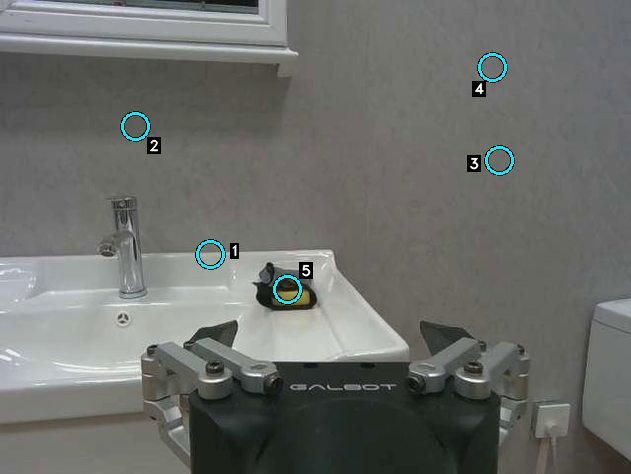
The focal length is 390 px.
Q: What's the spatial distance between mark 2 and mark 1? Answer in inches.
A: 11.6
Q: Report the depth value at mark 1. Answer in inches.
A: 31.7
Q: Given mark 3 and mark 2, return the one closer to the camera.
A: mark 2
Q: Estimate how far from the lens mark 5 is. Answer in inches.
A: 26.1
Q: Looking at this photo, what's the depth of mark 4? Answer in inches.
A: 33.7
